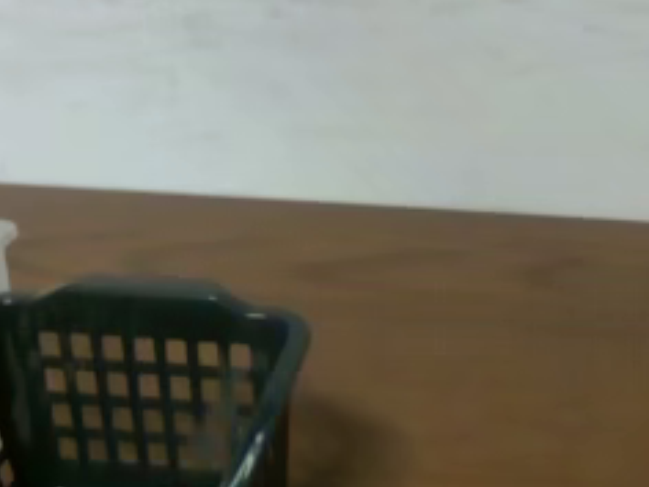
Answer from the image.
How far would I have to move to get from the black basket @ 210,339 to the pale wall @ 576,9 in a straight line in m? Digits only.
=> 0.33
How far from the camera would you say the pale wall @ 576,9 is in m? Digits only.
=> 0.54
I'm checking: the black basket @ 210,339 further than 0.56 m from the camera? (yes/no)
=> No.
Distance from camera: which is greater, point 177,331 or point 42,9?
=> point 42,9
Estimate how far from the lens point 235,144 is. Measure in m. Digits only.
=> 0.63
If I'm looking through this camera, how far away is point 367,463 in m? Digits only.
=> 0.38
